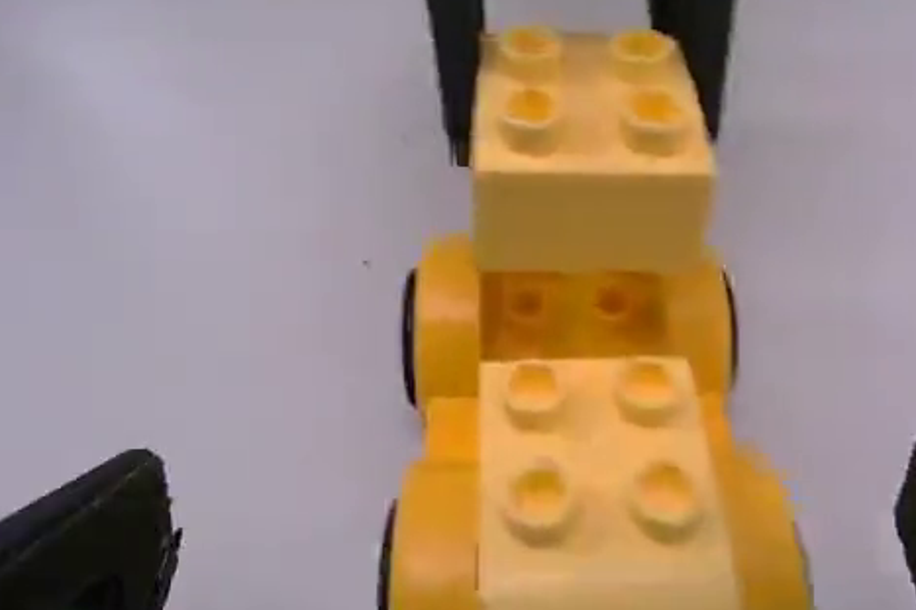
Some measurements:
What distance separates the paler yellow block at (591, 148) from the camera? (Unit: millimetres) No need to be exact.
104

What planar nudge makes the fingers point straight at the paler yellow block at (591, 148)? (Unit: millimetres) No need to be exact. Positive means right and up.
[7, 34]

